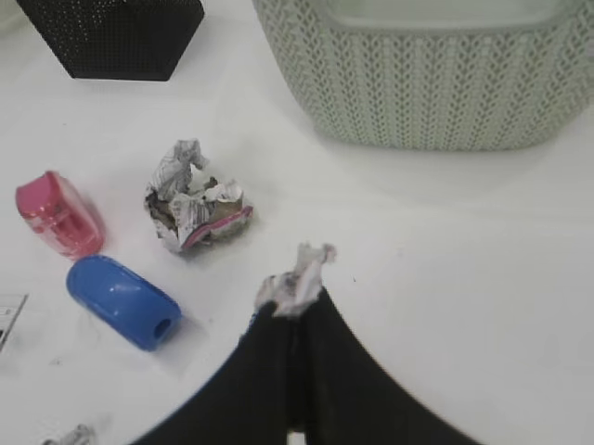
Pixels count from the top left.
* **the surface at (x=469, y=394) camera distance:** 0.152 metres
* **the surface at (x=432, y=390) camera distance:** 0.154 metres
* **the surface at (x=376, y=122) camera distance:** 0.195 metres
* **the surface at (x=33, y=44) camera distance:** 0.330 metres
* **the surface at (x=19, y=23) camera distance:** 0.347 metres
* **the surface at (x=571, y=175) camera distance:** 0.192 metres
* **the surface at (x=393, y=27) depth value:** 0.147 metres
